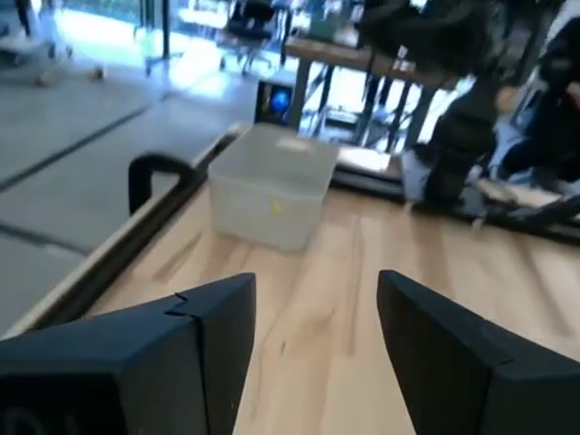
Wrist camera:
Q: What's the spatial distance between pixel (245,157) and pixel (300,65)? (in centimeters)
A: roughly 134 centimeters
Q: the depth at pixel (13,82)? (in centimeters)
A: roughly 296 centimeters
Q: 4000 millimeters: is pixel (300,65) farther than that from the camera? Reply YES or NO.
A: NO
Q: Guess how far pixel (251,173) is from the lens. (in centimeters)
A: roughly 61 centimeters
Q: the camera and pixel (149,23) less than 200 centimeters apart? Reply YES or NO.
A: NO
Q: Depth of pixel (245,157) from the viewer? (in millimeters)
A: roughly 581 millimeters
